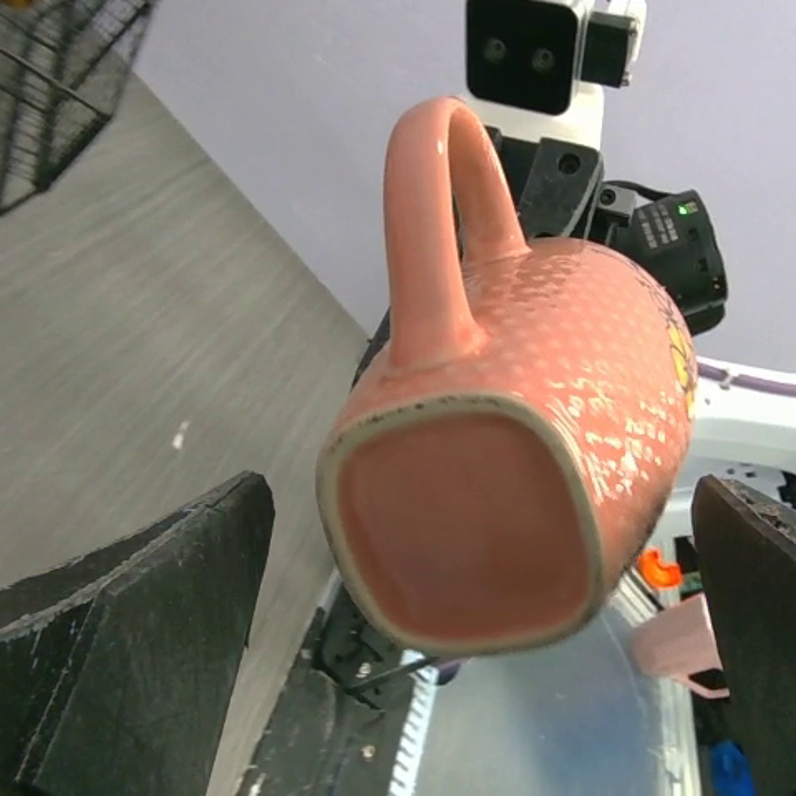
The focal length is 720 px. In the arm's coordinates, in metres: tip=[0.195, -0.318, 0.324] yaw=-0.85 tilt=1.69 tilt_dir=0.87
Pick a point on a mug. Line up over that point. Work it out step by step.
Mug: at (503, 455)
Spot straight below the gripper: left of the picture
Offset right in the picture ≈ -0.021 m (as if seen from straight overhead; perspective puts the point's pixel right of the landing spot)
Offset up in the picture ≈ -0.020 m
Picture right, in the arm's axes = (cos(yaw), sin(yaw)) = (cos(-0.85), sin(-0.85)) = (0.660, -0.751)
Picture up, in the arm's axes = (-sin(yaw), cos(yaw)) = (0.751, 0.660)
Move = offset right × picture right + offset up × picture up = -0.021 × (0.660, -0.751) + (-0.020) × (0.751, 0.660) = (-0.029, 0.003) m
New position = tip + move = (0.195, -0.318) + (-0.029, 0.003) = (0.166, -0.315) m
Distance to move = √((-0.029)² + 0.003²) = 0.029 m
Lined up before the move (within 0.02 m)? 0.029 ≥ 0.02, so no
